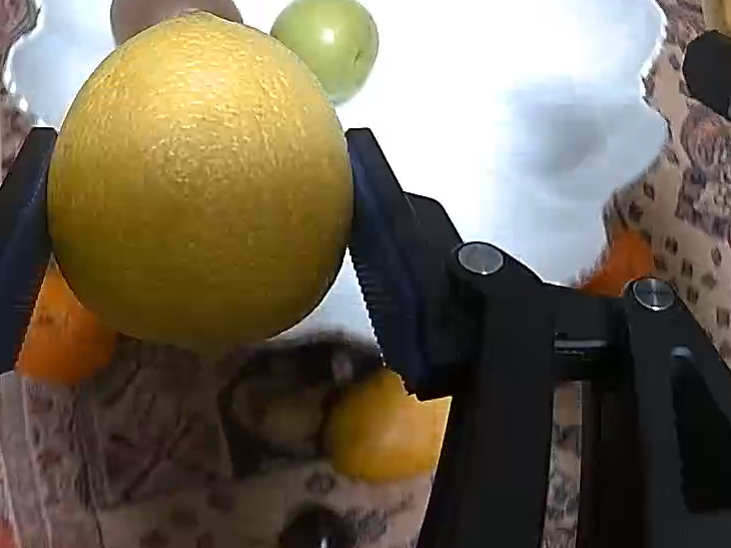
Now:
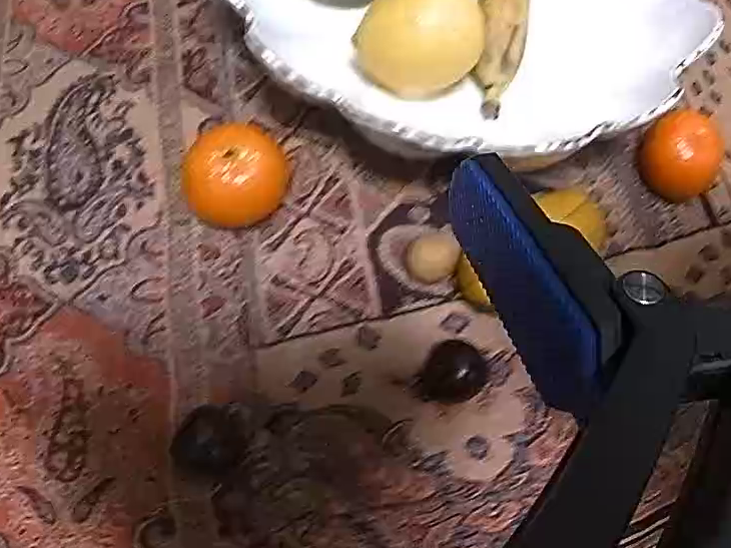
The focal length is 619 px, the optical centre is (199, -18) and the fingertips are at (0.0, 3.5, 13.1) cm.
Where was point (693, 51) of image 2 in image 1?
[632, 167]
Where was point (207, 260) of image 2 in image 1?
[40, 414]
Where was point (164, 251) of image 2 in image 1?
out of view
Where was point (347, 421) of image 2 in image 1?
out of view
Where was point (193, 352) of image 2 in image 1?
[34, 507]
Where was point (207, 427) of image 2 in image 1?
out of view
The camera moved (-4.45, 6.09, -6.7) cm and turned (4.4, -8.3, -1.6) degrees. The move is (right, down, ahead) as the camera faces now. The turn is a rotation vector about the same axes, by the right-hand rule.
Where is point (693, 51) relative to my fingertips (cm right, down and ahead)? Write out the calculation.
Match in image 1: (632, 167)
Lens distortion: too large to triangulate
Depth ≈ 22.2 cm
Right of the camera ≈ 23.4 cm
Down from the camera ≈ 3.3 cm
From the fingertips = (right, down, depth) − fingertips = (23.4, 3.3, 22.2) − (0.0, 3.5, 13.1) = (23.4, -0.2, 9.1) cm
Between the fingers? no
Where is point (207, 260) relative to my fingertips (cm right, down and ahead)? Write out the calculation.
Match in image 1: (40, 414)
Lens distortion: too large to triangulate
Depth ≈ 25.8 cm
Right of the camera ≈ 0.4 cm
Down from the camera ≈ 12.5 cm
From the fingertips = (right, down, depth) − fingertips = (0.4, 12.5, 25.8) − (0.0, 3.5, 13.1) = (0.4, 9.0, 12.7) cm
Between the fingers? no
